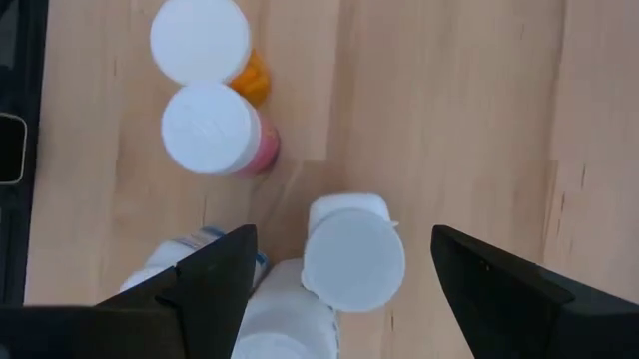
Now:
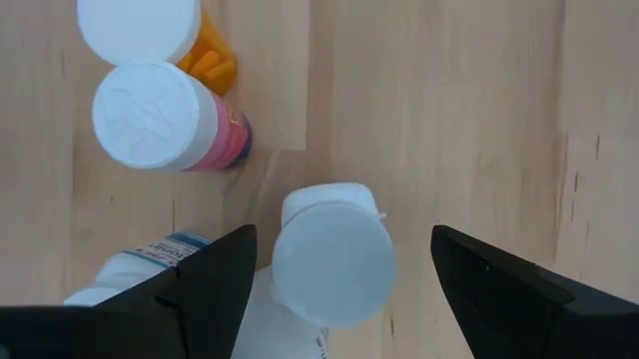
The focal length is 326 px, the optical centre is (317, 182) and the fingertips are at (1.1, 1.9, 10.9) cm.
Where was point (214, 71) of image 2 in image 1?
[251, 86]
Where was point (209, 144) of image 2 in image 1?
[252, 155]
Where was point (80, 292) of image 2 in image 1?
[133, 276]
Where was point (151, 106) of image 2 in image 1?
[210, 121]
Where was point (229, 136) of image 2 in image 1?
[265, 147]
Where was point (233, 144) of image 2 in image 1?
[267, 153]
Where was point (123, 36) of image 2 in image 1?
[188, 60]
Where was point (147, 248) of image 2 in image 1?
[188, 238]
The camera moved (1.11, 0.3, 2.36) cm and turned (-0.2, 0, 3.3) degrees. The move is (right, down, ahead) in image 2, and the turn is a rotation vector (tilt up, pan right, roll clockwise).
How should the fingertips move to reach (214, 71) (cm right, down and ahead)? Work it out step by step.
In image 1: (251, 86)
Lens distortion: small
With the camera's turn undone = (251, 86) rotated by (0.2, 0, -3.3) degrees = (245, 89)
Parallax in x = 245 - 214 = 31 px
Pixels from centre = 245 - 317 = -72 px
Depth = (focal length · move right - pixels from centre · move ahead) / parallax = (326 · 1.11 - (-72) · 2.36) / 31 = (361.86 - (-169.92)) / 31 = 531.78 / 31 = 17.2 cm
Right of the camera = (x - centre x) · depth / focal length = (214 - 317) · 17.2 / 326 = -5.4 cm
Down from the camera = (y - centre y) · depth / focal length = (71 - 182) · 17.2 / 326 = -5.9 cm
From the fingertips = (right, down, depth) - fingertips = (-5.4, -5.9, 17.2) - (1.1, 1.9, 10.9) = (-6.5, -7.8, 6.3) cm
Is that point where the fingertips would close? no
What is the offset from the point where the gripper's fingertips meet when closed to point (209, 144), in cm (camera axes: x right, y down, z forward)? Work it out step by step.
In image 1: (252, 155)
Lens distortion: small
With the camera's turn undone = (252, 155) rotated by (0.2, 0, -3.3) degrees = (251, 158)
Parallax in x = 251 - 209 = 42 px
Pixels from centre = 251 - 317 = -66 px
Depth = (focal length · move right - pixels from centre · move ahead) / parallax = (326 · 1.11 - (-66) · 2.36) / 42 = (361.86 - (-155.76)) / 42 = 517.62 / 42 = 12.3 cm
Right of the camera = (x - centre x) · depth / focal length = (209 - 317) · 12.3 / 326 = -4.1 cm
Down from the camera = (y - centre y) · depth / focal length = (144 - 182) · 12.3 / 326 = -1.4 cm
From the fingertips = (right, down, depth) - fingertips = (-4.1, -1.4, 12.3) - (1.1, 1.9, 10.9) = (-5.2, -3.3, 1.4) cm
Is that point where the fingertips would close? no
